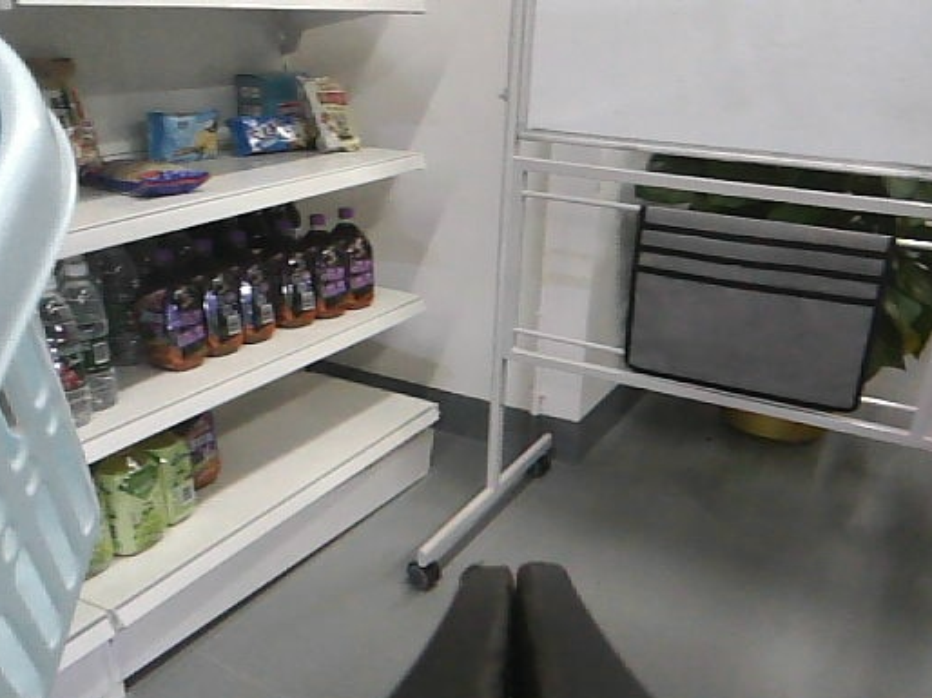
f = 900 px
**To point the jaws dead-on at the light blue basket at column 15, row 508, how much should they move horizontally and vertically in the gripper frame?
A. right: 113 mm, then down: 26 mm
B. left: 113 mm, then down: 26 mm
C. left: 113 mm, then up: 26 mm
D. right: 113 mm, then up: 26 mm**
B.

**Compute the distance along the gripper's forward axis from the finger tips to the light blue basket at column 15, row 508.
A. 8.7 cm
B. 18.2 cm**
A.

